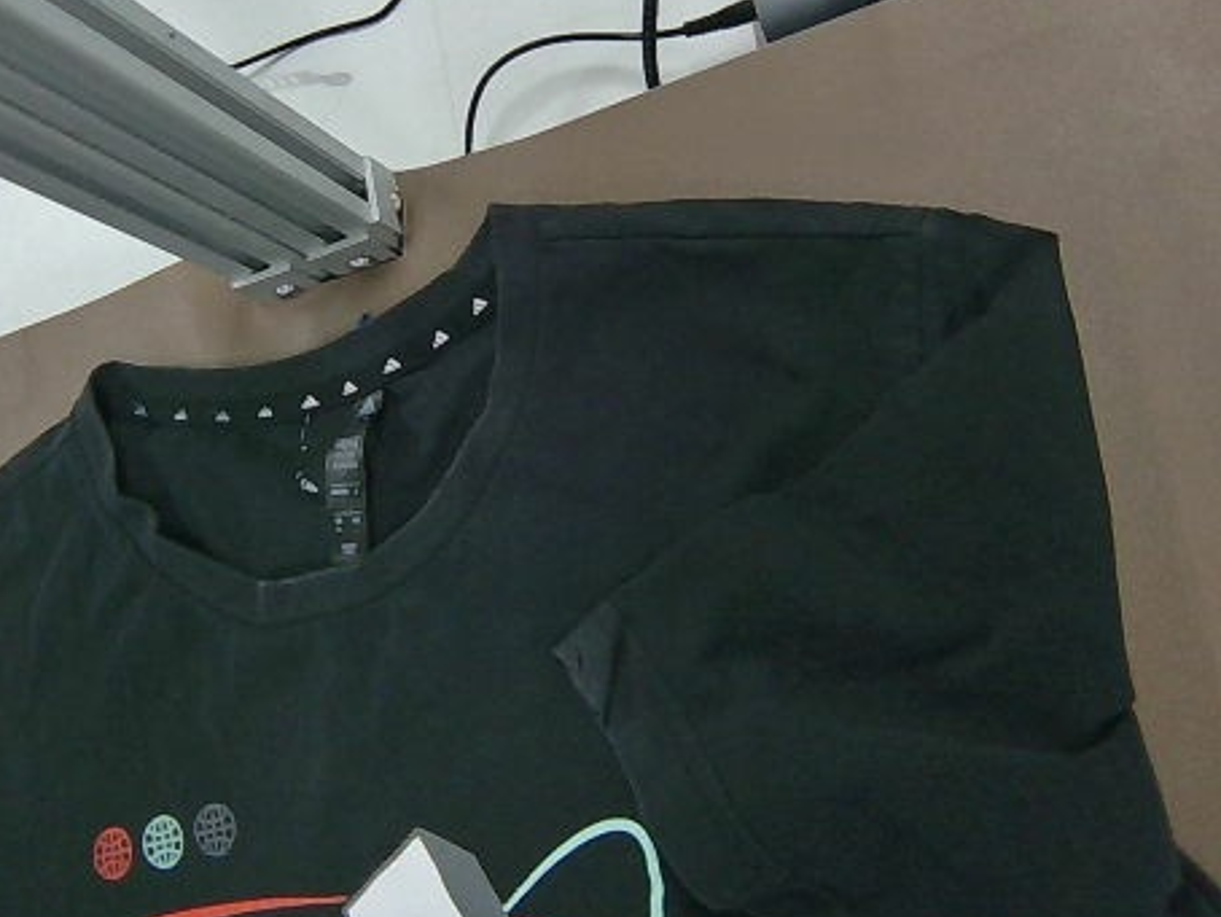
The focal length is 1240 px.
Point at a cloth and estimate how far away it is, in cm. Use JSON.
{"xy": [692, 523], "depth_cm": 38.7}
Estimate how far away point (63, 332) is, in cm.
52.0
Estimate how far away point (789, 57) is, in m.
0.414
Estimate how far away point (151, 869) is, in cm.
44.0
